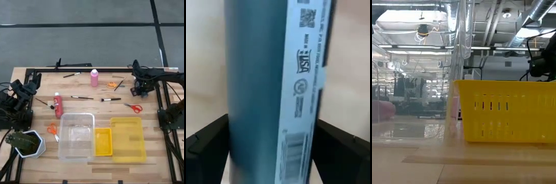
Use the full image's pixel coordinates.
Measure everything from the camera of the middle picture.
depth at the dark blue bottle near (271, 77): 5.8 cm
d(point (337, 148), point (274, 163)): 2.7 cm
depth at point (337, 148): 7.4 cm
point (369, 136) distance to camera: 13.5 cm
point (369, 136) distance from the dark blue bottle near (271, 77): 11.1 cm
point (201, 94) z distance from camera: 9.7 cm
